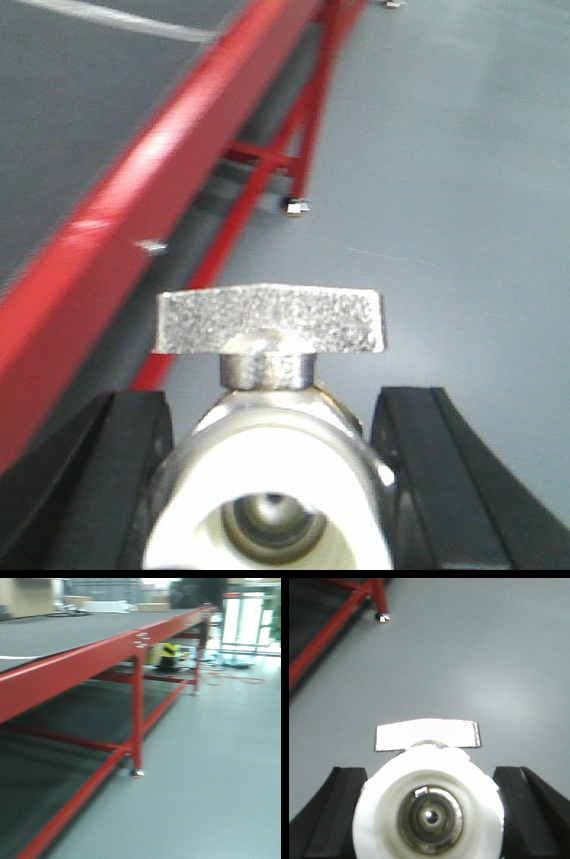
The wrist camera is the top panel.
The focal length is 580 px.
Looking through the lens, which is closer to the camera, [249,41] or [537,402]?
[249,41]

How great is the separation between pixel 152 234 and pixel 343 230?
3.622 ft

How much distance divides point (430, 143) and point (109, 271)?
5.252 feet

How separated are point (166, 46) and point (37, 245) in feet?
0.985

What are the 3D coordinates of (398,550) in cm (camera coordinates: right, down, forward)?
(1.8, 4.1, 9.5)

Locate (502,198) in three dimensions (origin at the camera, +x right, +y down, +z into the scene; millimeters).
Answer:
(630, -251, 1723)

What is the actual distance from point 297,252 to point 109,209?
1.076 metres

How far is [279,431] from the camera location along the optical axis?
102mm

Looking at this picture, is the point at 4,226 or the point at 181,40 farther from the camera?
the point at 181,40

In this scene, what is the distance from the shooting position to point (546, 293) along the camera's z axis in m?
1.516

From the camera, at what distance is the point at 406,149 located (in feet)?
5.927

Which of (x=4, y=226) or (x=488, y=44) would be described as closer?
(x=4, y=226)

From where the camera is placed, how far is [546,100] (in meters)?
2.083

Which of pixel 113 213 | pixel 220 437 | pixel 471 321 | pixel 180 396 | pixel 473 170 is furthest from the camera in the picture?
pixel 473 170

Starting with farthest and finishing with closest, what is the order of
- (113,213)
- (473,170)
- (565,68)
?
(565,68) → (473,170) → (113,213)

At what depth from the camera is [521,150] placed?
187.6 cm

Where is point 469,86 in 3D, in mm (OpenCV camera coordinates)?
(649, -702, 2076)

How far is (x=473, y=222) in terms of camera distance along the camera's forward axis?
1.643m

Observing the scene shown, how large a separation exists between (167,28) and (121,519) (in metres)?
0.654

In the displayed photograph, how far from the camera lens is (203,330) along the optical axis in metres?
0.118

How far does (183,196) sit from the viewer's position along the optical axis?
0.551 meters

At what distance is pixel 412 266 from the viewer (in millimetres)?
1509

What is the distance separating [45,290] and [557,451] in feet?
3.849
